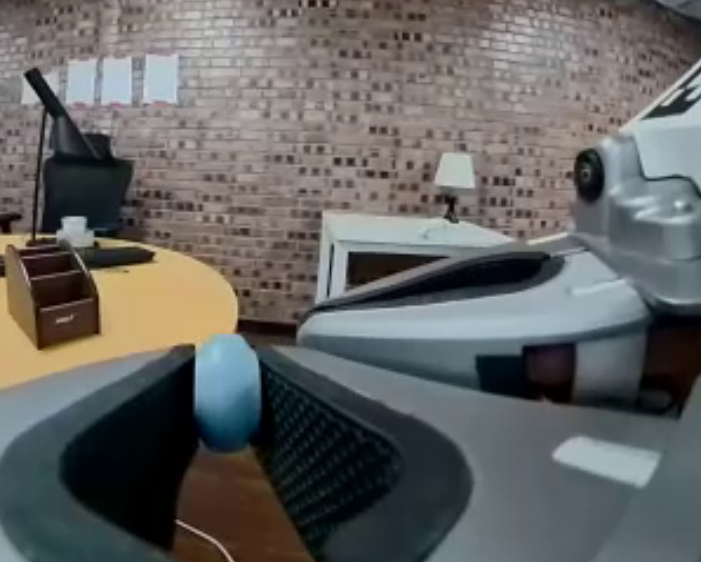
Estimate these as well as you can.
Q: which is deeper the surface at (128, 19) or the surface at (511, 130)
A: surface at (511, 130)
Q: The surface at (262, 248): more than 5.1 feet from the lens or not?
A: yes
Q: please estimate depth for the surface at (542, 215)
Report lengths in feet. No need to be exact.
A: 7
Q: how far is the surface at (128, 19) from the surface at (542, 215) in real life
Report lengths in feet. No need to be exact.
A: 9
Q: How far does the camera sit from the surface at (24, 356)? Report lengths in feet. No need to be exact.
A: 1
Q: Work out how far the surface at (175, 43) is from the camera's viewpoint. Report lengths in feet. No need to be exact.
A: 5
Q: Compute the depth of the surface at (189, 158) in camera coordinates. Report lengths in feet. No need to be exact.
A: 6
Q: I'd like to know the distance between the surface at (175, 43) and the surface at (189, 158). Report lengths in feet. No need to be exact.
A: 2
